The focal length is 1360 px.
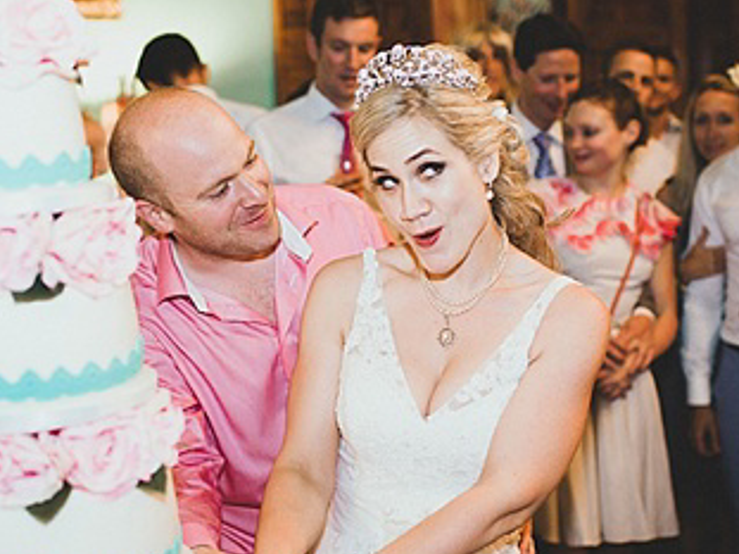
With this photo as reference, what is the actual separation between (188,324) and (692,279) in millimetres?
2127

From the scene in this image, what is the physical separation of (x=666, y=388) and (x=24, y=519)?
3.32 meters

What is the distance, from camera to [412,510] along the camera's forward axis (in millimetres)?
2362

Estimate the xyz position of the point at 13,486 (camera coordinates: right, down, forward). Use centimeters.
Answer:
(-39, 23, 149)

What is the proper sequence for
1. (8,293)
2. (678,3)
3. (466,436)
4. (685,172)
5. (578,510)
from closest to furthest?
(8,293) < (466,436) < (578,510) < (685,172) < (678,3)

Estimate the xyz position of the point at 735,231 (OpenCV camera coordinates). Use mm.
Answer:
(1145, -141, 4283)

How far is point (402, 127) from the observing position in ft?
7.42

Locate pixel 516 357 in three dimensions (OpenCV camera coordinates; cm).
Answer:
(25, 14, 229)

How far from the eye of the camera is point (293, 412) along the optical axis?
247 cm

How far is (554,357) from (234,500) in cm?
86

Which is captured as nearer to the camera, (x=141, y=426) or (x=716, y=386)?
(x=141, y=426)

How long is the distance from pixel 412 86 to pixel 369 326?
1.47 ft

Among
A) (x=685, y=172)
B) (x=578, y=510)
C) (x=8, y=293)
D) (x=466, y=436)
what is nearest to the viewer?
(x=8, y=293)

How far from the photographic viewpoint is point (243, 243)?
8.63 ft

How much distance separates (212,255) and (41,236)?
1.23 meters

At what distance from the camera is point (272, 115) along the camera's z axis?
17.1ft

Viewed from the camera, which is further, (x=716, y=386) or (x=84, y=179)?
(x=716, y=386)

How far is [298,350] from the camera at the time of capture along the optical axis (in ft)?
8.54

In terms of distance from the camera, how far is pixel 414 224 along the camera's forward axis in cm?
226

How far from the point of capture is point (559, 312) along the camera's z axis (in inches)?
90.7

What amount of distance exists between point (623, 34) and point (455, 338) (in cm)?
572

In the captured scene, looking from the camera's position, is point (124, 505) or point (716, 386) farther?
point (716, 386)

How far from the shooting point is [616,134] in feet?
13.5
